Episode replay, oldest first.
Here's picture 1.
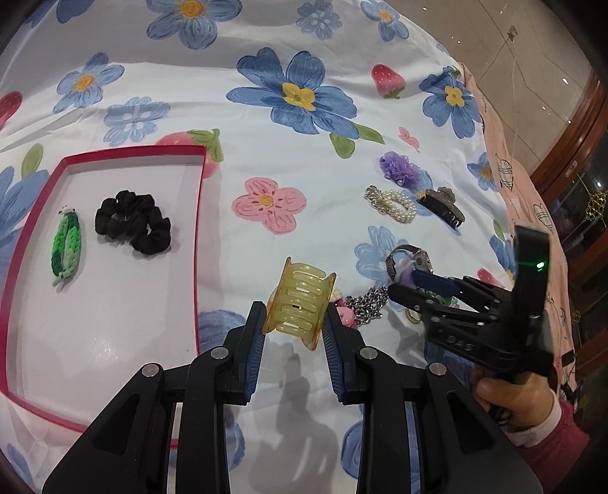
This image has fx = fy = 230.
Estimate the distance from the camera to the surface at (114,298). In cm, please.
15.3 centimeters

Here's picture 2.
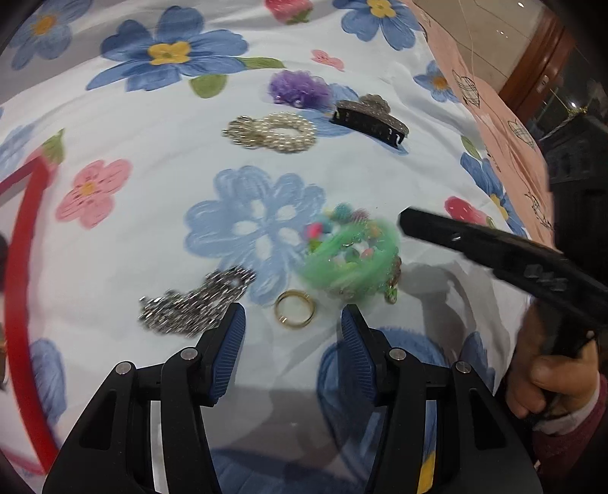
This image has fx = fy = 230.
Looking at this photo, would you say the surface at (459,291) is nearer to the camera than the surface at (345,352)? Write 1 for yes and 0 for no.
0

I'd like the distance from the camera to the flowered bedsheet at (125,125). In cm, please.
17.8 centimeters

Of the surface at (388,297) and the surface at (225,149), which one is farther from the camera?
the surface at (225,149)

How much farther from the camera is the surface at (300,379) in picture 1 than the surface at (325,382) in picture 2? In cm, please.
4.8 centimeters

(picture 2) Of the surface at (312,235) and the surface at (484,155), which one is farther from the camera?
the surface at (484,155)

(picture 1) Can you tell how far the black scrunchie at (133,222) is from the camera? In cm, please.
17.5 centimeters

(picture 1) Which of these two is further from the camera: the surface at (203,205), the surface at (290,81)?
the surface at (290,81)

